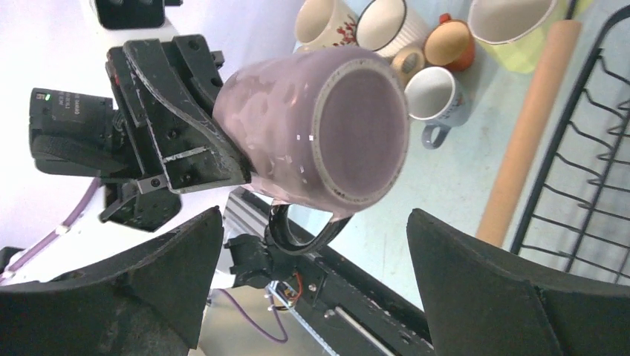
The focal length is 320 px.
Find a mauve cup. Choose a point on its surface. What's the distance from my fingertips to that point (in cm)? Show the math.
Where the fingertips would meet: at (314, 214), depth ≈ 14.9 cm
Mauve cup: at (309, 113), depth ≈ 13.3 cm
Forward = object depth - fingertip depth = 13.3 - 14.9 = -1.6 cm
Right of the fingertips ≈ -0.2 cm
Down from the fingertips ≈ -4.4 cm
Total distance = √(forward² + right² + down²) = √((-1.6)² + (-0.2)² + (-4.4)²) = 4.7 cm
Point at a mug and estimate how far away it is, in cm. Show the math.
Location: (438, 99)
Opposite edges: (422, 69), (450, 129)
Size in pixels = √((450 - 422)² + (129 - 69)²) = 66 px
Physical size ≈ 8.8 cm
Depth = focal length · physical size / size in pixels = 320 · 8.8 / 66 = 42.7 cm
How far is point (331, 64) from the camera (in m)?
0.137
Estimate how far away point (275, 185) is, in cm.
15.8
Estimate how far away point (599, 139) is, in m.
0.342
